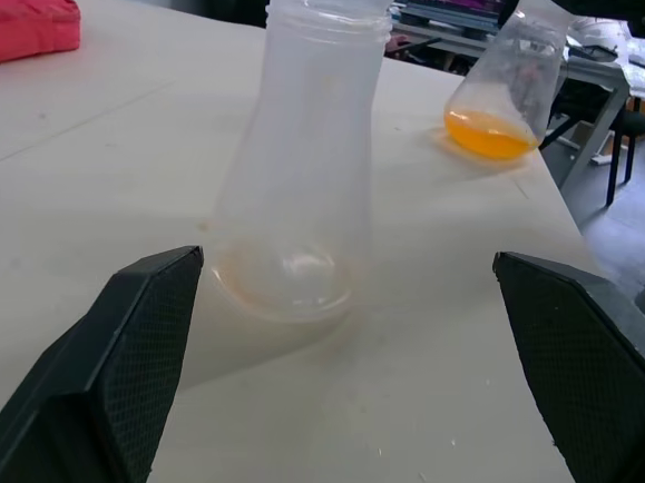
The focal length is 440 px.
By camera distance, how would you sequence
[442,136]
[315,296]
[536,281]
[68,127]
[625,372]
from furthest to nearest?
[442,136] → [68,127] → [315,296] → [536,281] → [625,372]

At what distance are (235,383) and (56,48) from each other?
480 millimetres

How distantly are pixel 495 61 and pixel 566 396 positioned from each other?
400 millimetres

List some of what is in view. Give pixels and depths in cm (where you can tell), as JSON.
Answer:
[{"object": "orange liquid", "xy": [491, 134], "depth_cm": 41.6}, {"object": "bottle", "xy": [296, 179]}]

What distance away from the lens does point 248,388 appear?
0.540 ft

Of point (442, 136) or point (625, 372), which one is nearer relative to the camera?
point (625, 372)

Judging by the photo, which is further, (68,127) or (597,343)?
(68,127)

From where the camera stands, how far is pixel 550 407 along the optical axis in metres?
0.079

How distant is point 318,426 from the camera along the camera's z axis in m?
0.157

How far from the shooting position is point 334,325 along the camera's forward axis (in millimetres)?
203

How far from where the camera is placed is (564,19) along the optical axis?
0.347 m

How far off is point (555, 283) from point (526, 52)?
0.375 meters

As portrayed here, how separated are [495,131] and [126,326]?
417mm

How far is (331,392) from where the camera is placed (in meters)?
0.172

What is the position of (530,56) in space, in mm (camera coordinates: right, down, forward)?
(183, -163, 379)

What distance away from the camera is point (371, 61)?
14.5 cm

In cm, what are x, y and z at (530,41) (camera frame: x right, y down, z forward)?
(18.0, -17.3, 37.3)

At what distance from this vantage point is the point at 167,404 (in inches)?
3.10
